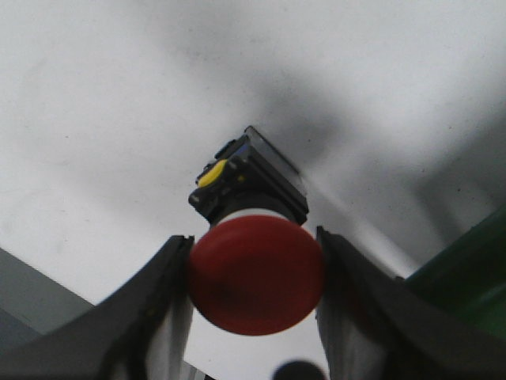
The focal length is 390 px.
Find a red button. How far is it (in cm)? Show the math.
Position in the image: (255, 268)
Edges: (187, 275), (323, 275)
Apparent size = 323 − 187 = 136 px
True size ≈ 3.8 cm
Depth = focal length × true size / apparent size = 390 × 3.8 / 136 = 10.9 cm
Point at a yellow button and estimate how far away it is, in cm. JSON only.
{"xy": [211, 176], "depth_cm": 13.7}
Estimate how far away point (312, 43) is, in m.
0.153
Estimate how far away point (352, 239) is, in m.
0.191
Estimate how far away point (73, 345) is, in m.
0.064
